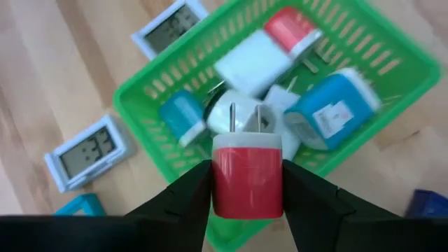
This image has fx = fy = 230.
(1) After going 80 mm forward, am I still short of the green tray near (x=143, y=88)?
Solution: No.
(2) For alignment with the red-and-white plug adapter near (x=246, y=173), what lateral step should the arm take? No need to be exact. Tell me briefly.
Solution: I'd say 2 mm to the left.
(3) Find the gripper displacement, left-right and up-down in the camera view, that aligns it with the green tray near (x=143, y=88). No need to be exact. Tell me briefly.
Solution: Roughly 61 mm to the left and 31 mm up.
